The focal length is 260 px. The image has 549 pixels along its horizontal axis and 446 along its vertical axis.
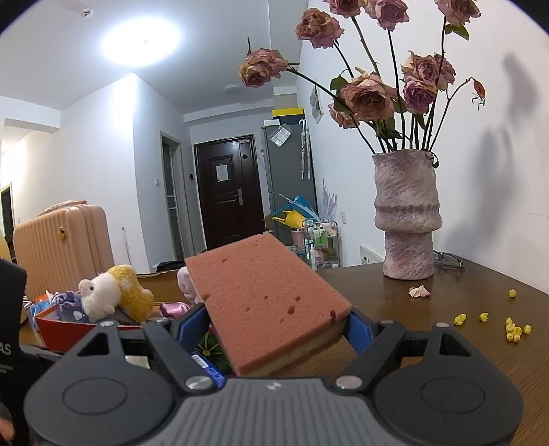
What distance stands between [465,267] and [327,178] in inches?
74.08

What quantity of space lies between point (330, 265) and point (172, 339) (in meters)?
2.034

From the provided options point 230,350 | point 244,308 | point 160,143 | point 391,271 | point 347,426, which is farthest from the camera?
point 160,143

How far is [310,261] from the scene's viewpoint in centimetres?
208.8

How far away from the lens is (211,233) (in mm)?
4821

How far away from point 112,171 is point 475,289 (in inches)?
125.25

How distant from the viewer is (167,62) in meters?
2.226

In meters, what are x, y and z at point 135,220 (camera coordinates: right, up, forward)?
(-1.555, 0.304, 2.526)

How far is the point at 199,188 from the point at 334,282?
4624mm

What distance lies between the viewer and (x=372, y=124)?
38.2 cm

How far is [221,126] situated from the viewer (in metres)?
4.387

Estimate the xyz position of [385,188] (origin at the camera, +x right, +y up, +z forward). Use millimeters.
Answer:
(199, 106, 423)

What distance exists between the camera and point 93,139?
2327 mm

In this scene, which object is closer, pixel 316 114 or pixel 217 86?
pixel 316 114

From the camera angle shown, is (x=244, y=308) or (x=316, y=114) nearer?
(x=244, y=308)

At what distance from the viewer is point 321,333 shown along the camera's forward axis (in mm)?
115

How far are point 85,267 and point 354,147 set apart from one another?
1.367 meters

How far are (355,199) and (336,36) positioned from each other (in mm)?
1231

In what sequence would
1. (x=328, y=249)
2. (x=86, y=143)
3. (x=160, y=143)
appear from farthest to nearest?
(x=160, y=143)
(x=86, y=143)
(x=328, y=249)

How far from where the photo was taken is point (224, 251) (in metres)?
0.165

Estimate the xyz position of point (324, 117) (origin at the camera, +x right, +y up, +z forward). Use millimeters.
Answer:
(403, 1080, 1899)

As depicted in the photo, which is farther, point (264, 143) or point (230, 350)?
point (264, 143)

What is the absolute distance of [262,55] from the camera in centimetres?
28.3
